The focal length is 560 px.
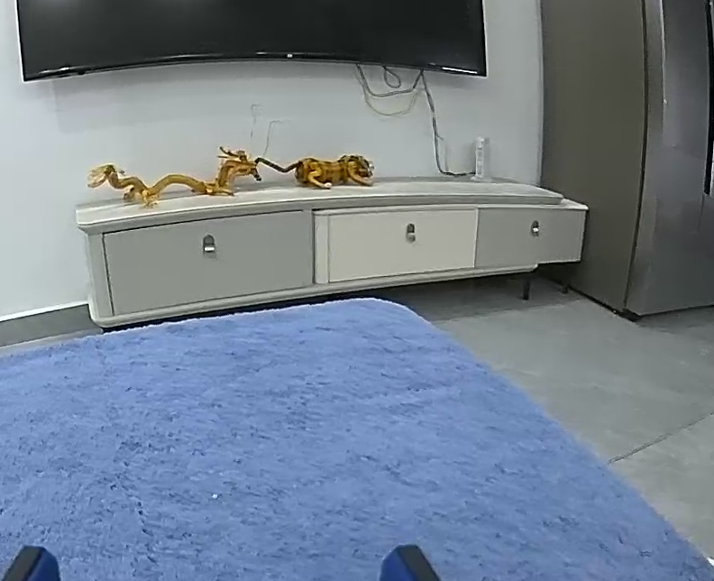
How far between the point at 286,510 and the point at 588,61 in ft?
7.340

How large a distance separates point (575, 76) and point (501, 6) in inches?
15.50

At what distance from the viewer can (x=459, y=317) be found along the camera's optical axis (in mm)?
1888

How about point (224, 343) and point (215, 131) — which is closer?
point (224, 343)

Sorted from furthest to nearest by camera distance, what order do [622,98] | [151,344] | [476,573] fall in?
[622,98]
[151,344]
[476,573]

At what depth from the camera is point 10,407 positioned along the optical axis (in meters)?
0.351

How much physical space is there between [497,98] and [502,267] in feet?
2.317

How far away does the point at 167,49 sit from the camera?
1.444 meters

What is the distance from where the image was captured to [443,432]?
1.181 feet

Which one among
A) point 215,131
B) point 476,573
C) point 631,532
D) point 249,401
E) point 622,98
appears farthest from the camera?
point 622,98

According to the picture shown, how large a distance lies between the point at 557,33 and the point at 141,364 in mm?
2286

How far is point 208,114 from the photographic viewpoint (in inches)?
64.31

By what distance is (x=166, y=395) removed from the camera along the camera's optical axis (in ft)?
1.249

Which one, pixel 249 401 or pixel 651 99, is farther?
pixel 651 99

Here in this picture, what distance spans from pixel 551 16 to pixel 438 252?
124.0 centimetres

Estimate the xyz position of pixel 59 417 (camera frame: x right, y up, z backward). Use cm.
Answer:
(-21.0, -8.6, -34.5)

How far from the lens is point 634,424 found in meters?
1.314

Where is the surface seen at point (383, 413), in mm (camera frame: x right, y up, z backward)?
(19, -83, -376)

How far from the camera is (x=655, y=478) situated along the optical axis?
43.28 inches

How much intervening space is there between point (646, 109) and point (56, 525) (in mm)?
2156

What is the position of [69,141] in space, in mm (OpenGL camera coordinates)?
(-814, 482, -1457)

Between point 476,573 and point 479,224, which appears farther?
point 479,224

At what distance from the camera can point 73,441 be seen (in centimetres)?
31.8
